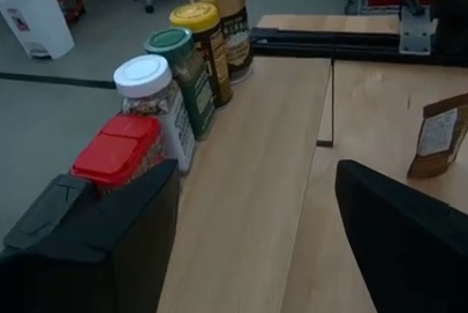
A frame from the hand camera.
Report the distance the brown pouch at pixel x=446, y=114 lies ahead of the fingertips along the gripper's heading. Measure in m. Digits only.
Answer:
0.287
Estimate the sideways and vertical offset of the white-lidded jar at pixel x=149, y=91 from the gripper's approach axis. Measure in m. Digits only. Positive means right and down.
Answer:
-0.069, 0.027
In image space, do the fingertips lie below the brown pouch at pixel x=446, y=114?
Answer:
yes
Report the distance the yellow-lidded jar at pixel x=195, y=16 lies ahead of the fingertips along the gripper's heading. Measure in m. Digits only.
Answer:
0.277
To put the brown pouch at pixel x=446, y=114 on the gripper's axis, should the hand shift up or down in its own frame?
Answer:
down
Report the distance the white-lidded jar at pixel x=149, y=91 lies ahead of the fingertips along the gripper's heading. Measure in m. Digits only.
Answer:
0.177
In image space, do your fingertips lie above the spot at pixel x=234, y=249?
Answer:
yes
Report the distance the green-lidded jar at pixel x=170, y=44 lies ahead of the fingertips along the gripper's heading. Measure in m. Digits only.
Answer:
0.224
